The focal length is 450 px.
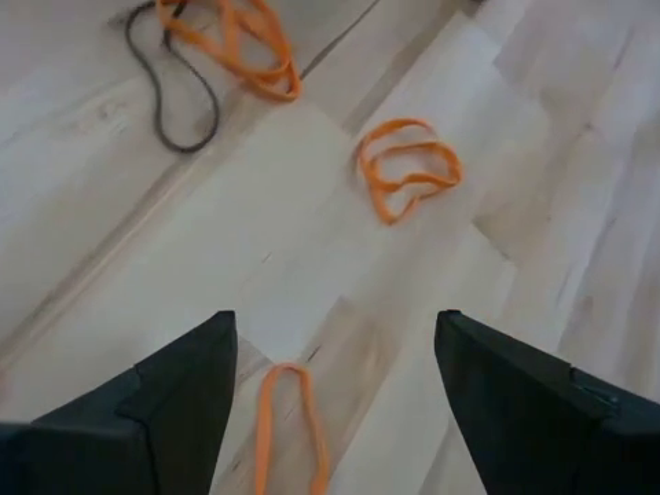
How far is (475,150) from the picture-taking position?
297mm

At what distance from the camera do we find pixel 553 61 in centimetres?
36.3

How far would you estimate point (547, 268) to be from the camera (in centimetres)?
29.7

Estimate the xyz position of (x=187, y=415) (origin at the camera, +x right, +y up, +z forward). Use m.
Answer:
(-0.023, -0.027, 0.070)

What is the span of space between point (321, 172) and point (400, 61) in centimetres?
10.6

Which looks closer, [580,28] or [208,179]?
[208,179]

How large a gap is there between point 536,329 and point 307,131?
0.18m

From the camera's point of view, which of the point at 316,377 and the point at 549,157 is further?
the point at 549,157

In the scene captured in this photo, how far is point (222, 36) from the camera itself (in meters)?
0.24

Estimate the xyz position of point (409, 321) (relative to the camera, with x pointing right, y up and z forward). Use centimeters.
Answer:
(4.1, -3.9, 24.1)

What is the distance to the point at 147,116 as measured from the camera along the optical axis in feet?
0.68

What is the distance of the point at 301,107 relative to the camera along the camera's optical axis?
0.812 ft

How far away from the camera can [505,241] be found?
287mm

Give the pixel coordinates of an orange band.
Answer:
(293, 426)

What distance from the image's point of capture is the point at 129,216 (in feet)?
0.63

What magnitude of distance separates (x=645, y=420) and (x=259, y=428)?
16.1 centimetres

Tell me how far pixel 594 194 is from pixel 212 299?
0.29 metres

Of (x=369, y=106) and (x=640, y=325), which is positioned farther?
(x=640, y=325)
